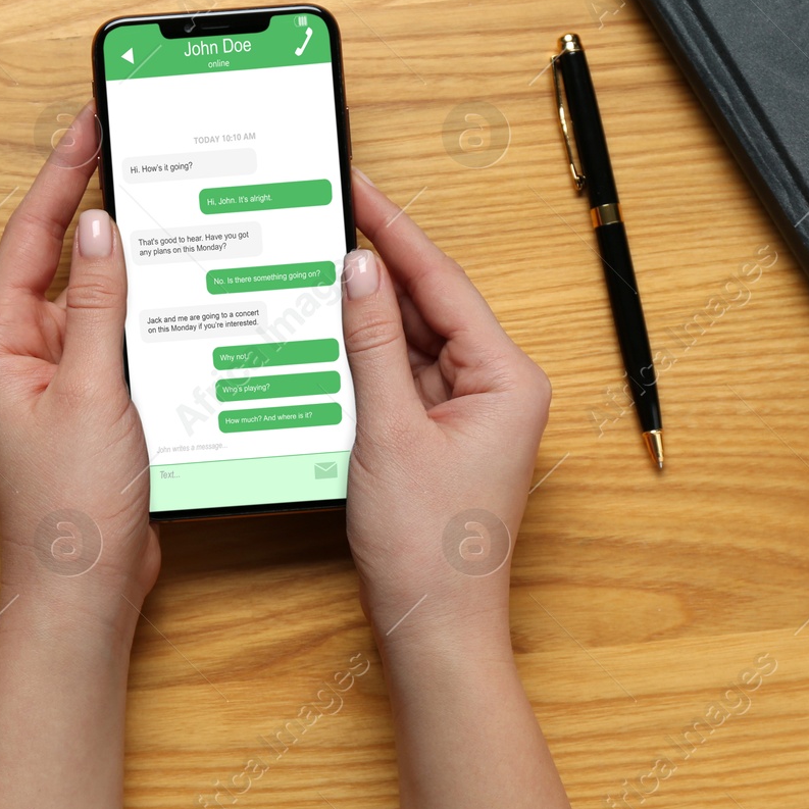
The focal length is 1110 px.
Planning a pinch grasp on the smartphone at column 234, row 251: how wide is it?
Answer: Something like 0.069 meters.
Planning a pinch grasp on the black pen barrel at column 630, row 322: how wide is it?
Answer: Something like 0.010 meters.
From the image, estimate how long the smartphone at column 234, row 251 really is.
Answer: It comes to about 0.147 meters.
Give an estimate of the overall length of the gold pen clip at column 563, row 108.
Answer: About 0.049 meters, I think.
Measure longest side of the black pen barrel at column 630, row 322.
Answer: Around 0.066 meters, longest side.
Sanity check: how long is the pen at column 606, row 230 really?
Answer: Approximately 0.139 meters.
